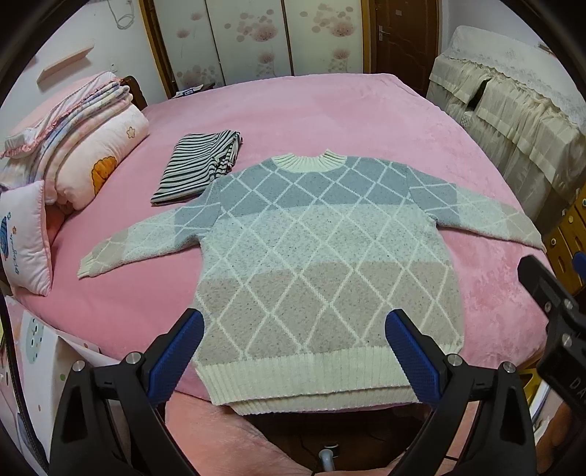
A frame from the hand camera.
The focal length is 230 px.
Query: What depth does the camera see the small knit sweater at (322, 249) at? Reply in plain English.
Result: From where the picture was taken, the small knit sweater at (322, 249) is about 369 mm away.
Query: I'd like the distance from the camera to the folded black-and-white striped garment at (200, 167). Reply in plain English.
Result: From where the picture was taken, the folded black-and-white striped garment at (200, 167) is about 545 mm away.
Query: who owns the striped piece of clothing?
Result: i can't tell who owns it from the photo.
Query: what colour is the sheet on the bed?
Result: the sheet is pink.
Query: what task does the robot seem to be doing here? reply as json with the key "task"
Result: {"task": "folding a sweater laid out on a bed"}
